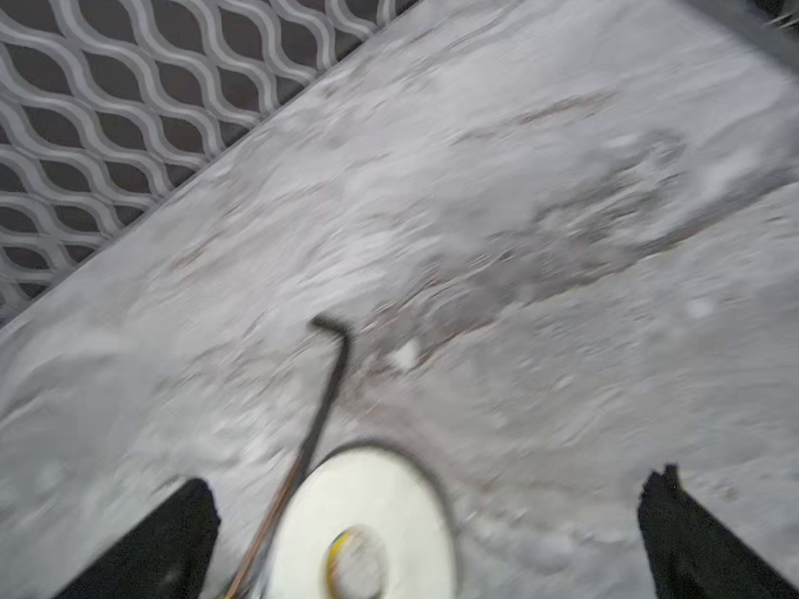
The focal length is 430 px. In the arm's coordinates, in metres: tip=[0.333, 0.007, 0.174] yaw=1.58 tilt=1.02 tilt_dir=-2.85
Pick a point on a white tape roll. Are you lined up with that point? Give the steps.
White tape roll: at (369, 496)
Where the gripper would land if lowered vertically: (554, 503)
Error right in the image ≈ -0.104 m
Error up in the image ≈ 0.004 m
Image right, in the arm's axes = (cos(yaw), sin(yaw)) = (cos(1.58), sin(1.58)) = (-0.009, 1.000)
Image up, in the arm's axes = (-sin(yaw), cos(yaw)) = (-1.000, -0.009)
Move = error right × image right + error up × image up = -0.104 × (-0.009, 1.000) + 0.004 × (-1.000, -0.009) = (-0.003, -0.104) m
New position = tip + move = (0.333, 0.007) + (-0.003, -0.104) = (0.330, -0.097) m
Length of the move = √((-0.003)² + (-0.104)²) = 0.104 m
Lined up (within 0.02 m)? 0.104 ≥ 0.02, so no
